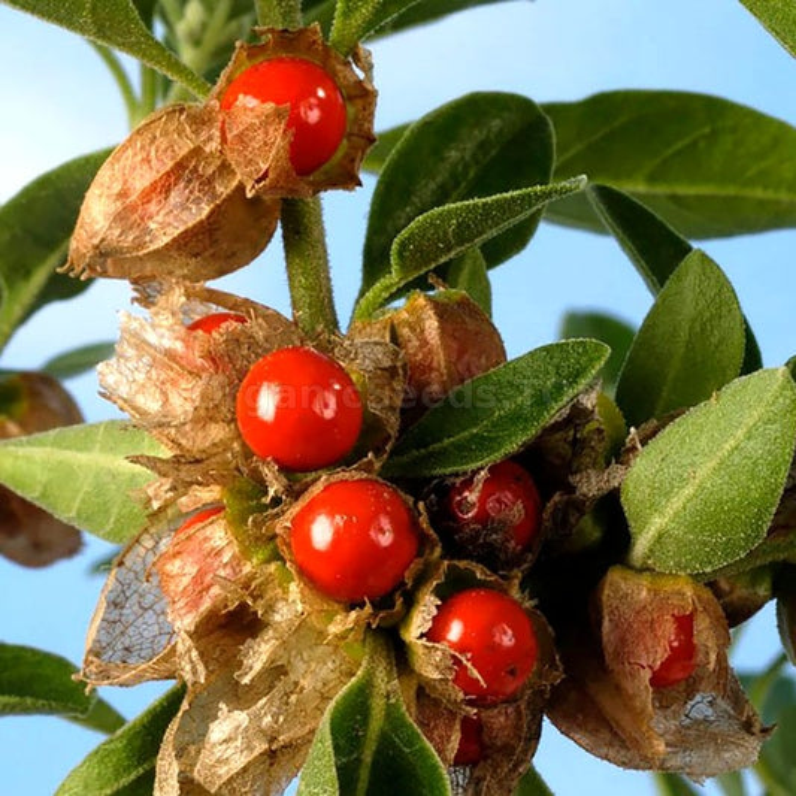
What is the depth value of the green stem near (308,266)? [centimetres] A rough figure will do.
15 cm
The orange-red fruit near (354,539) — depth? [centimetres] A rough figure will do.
13 cm
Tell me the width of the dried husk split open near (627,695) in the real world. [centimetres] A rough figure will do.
1 cm
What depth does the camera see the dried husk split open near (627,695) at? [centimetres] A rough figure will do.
13 cm
